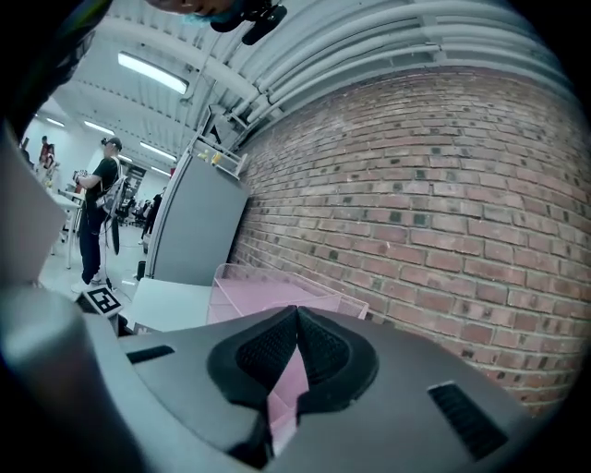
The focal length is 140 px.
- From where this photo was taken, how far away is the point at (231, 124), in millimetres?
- 1584 mm
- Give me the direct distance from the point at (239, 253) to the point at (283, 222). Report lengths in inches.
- 19.3 in
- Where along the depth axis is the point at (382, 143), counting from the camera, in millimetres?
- 493 mm
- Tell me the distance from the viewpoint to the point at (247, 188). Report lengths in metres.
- 1.019 m
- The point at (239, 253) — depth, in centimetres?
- 102.6 cm
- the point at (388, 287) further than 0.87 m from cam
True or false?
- false
